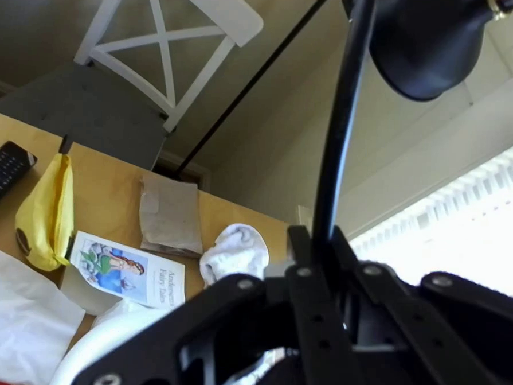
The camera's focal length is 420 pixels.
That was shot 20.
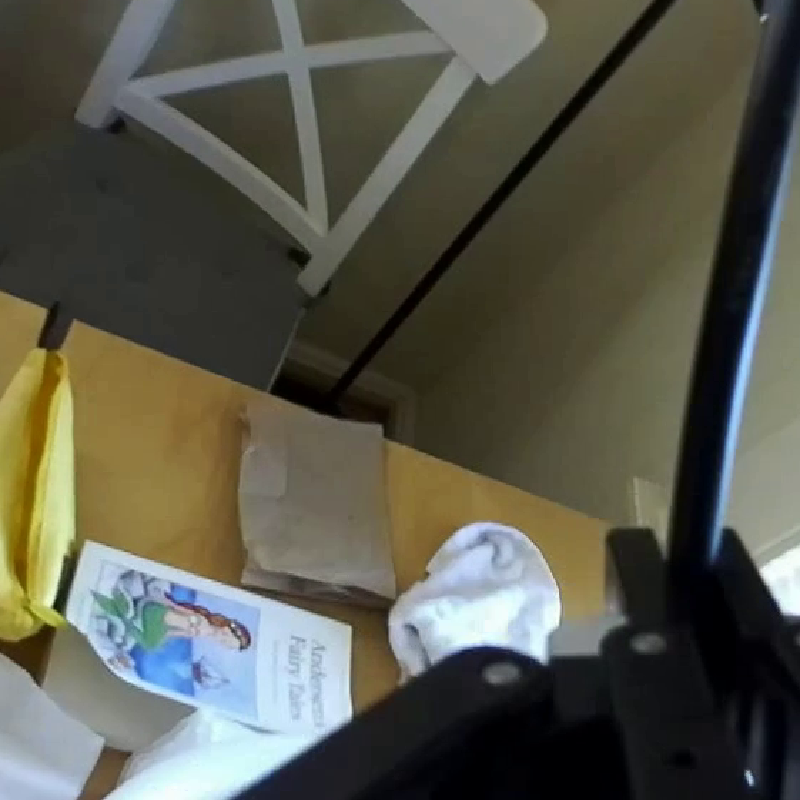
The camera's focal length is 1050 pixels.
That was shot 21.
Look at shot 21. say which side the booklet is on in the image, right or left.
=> left
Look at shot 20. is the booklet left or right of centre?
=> left
